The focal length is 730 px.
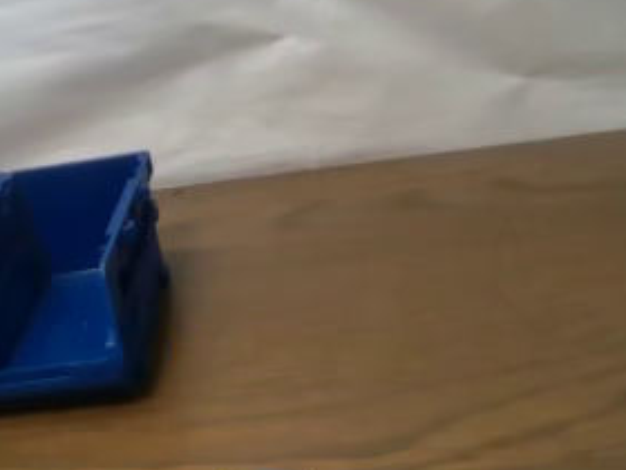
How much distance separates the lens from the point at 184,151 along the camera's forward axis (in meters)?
0.599

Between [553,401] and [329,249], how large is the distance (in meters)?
0.194

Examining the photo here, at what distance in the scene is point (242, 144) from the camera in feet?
1.967

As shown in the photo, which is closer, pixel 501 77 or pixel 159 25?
pixel 159 25

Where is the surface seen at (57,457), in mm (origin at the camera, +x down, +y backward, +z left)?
(109, -346, 126)

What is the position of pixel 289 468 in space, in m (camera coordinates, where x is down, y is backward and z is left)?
(0.106, -0.328, 0.011)

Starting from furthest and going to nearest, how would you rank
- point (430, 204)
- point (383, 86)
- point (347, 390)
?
1. point (383, 86)
2. point (430, 204)
3. point (347, 390)

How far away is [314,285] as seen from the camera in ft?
1.518

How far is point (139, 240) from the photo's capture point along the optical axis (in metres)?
0.412

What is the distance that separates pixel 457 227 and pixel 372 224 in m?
0.058

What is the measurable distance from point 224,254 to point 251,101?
139mm

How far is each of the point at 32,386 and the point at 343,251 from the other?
0.730ft

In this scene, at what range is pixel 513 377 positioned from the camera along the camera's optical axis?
0.368 m

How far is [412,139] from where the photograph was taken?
610mm

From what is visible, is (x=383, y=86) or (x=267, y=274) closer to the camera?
(x=267, y=274)

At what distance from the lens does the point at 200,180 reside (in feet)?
2.013

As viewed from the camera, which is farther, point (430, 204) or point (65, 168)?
point (430, 204)

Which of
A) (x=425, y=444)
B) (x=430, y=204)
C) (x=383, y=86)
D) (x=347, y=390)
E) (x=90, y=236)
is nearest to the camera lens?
(x=425, y=444)

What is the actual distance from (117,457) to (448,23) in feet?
1.301

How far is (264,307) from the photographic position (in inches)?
17.52

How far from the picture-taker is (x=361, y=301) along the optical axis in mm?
442

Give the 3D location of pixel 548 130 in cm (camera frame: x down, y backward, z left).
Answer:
(-8.4, -61.8, -19.2)

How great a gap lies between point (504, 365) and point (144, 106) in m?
0.349
